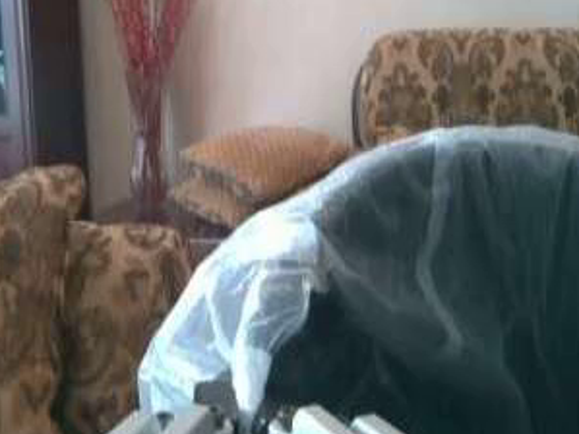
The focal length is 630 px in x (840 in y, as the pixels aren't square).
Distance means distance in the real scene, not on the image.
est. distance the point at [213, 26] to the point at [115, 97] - 0.48 m
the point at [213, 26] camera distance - 2.45 m
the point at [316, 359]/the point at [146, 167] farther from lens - the point at [146, 167]
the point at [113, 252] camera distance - 1.11 m
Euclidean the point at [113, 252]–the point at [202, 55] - 1.46 m
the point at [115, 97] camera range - 2.55 m
